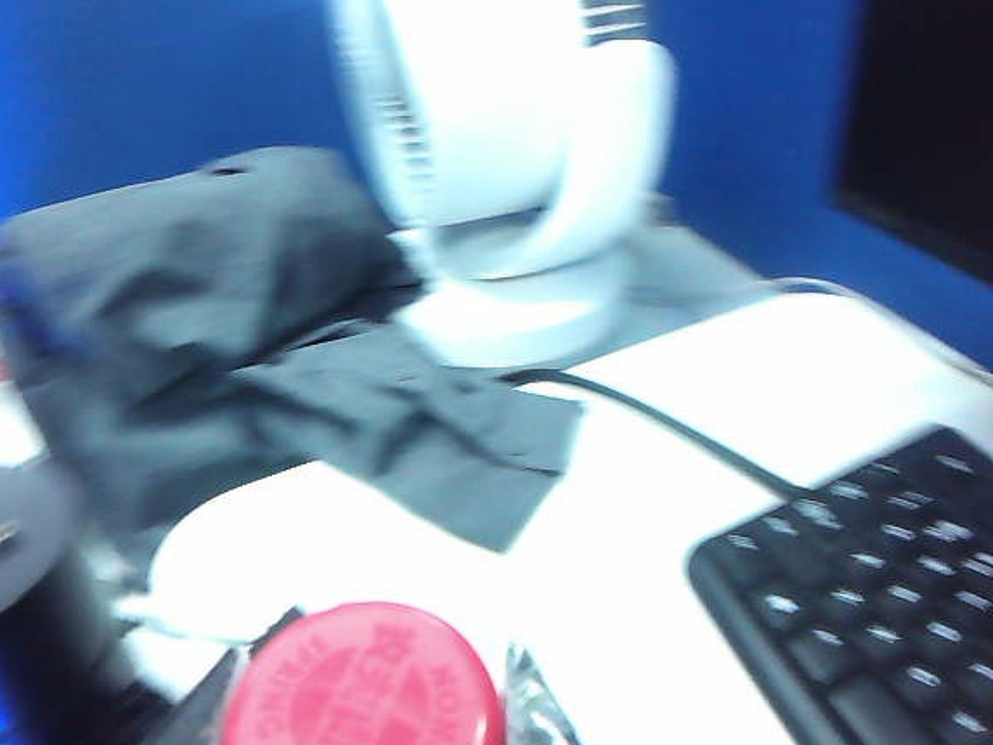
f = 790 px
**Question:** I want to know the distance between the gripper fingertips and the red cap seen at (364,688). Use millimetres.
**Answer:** 10 mm, roughly.

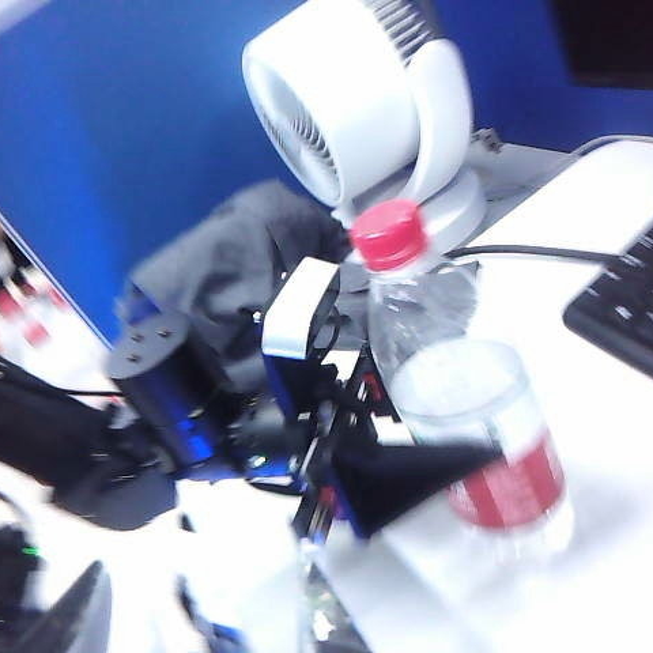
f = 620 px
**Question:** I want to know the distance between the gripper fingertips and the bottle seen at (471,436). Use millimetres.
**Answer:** 196 mm, roughly.

